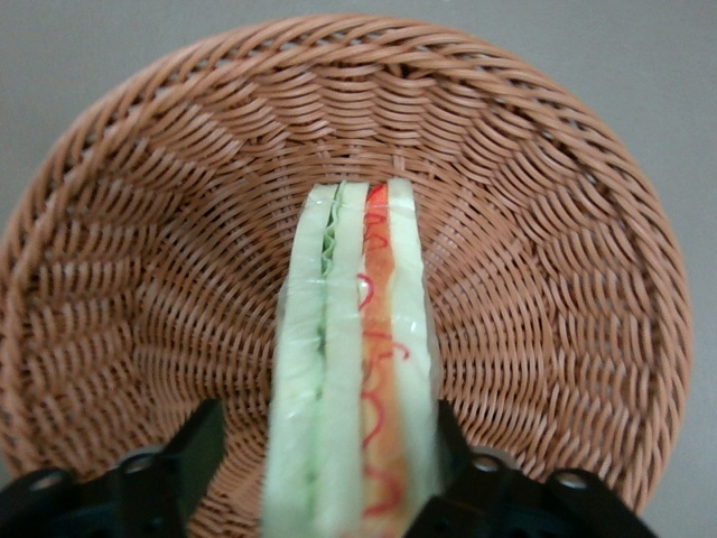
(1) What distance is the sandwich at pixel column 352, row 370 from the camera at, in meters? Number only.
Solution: 0.140
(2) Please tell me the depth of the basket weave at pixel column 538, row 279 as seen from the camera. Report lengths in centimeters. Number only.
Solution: 21.5
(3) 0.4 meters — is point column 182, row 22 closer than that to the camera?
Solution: Yes
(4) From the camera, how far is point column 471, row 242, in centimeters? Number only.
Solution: 21.2
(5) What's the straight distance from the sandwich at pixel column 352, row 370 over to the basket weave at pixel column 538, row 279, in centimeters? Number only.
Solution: 12.1
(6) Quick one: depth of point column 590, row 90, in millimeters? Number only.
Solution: 206
